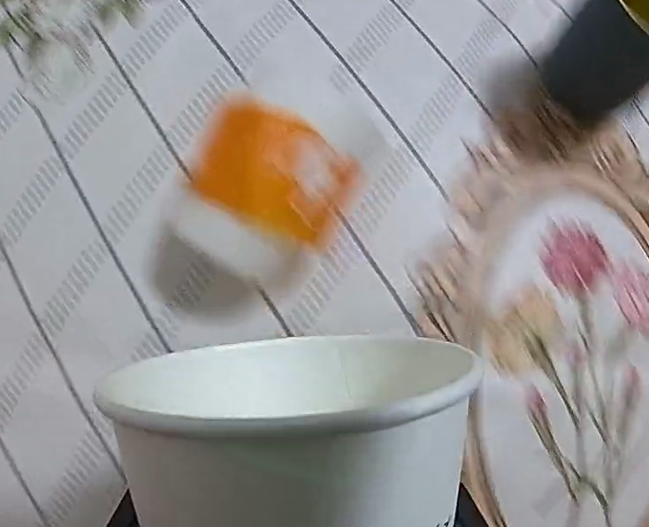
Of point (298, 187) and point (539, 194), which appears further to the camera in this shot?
point (539, 194)

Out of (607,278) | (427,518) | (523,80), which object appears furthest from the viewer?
(523,80)

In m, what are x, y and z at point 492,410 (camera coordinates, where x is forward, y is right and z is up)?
(0.273, 0.090, -0.076)

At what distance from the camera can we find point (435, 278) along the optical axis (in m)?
0.29

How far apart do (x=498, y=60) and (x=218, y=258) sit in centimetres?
22.4

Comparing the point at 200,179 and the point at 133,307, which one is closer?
the point at 200,179

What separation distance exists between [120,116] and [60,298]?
0.366 ft

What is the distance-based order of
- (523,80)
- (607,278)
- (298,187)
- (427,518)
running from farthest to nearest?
(523,80) > (607,278) > (298,187) > (427,518)

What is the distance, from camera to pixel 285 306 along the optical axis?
0.911 ft

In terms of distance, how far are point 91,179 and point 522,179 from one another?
0.810 feet

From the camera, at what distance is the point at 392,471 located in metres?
0.07

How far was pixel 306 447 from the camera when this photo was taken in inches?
2.59

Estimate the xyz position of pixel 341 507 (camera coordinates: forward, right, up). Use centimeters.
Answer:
(6.8, 0.3, -3.2)

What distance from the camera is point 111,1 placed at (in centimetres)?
31.6

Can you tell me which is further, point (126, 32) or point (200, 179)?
point (126, 32)

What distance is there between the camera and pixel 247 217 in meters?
0.22

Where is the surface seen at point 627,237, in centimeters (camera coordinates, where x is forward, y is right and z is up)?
(30.1, 18.8, 2.2)

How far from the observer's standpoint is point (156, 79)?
11.92 inches

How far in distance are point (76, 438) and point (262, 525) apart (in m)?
0.23

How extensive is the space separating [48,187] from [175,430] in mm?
267

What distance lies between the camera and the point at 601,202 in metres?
0.30

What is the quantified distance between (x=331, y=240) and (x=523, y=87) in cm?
16.2

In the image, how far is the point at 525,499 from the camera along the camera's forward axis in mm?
263
